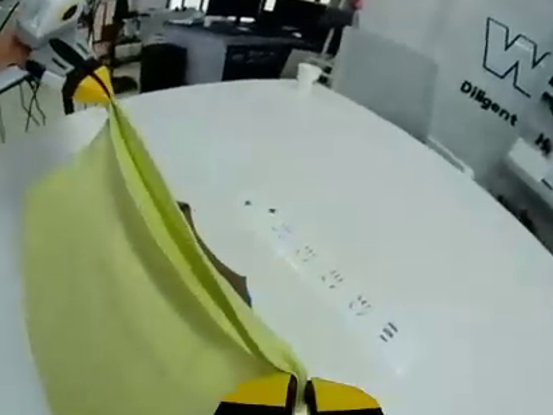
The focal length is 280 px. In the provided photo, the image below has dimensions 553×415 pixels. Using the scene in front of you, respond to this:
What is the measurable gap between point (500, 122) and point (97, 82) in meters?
2.408

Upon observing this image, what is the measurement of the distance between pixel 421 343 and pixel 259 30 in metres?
2.417

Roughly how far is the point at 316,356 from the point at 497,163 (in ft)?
7.553

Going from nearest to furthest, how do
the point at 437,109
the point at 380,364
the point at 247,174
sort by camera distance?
the point at 380,364
the point at 247,174
the point at 437,109

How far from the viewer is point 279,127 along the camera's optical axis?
0.559 m

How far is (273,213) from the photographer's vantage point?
35.6 centimetres

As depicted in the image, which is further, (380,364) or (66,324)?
(380,364)

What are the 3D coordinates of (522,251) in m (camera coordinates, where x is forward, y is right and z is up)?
(0.441, 0.537, -0.073)

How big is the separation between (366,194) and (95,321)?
0.401m

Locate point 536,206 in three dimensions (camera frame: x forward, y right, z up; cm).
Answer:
(148.5, 195.9, 9.6)

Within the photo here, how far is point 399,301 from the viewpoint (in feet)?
0.938

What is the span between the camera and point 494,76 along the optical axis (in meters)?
1.539

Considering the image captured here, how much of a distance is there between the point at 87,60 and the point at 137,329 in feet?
1.049

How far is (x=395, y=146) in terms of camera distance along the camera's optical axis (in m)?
0.636

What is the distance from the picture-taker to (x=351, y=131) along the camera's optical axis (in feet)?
2.063

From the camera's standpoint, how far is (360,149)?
0.564 meters

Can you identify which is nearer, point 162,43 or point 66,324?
point 66,324

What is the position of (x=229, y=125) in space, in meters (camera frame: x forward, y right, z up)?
(0.529, -0.091, 0.161)

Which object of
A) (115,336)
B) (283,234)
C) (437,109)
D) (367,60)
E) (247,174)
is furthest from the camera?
(437,109)

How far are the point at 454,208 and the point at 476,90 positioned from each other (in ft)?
6.407

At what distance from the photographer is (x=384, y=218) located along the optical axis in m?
0.399

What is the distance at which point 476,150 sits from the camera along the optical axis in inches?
72.23
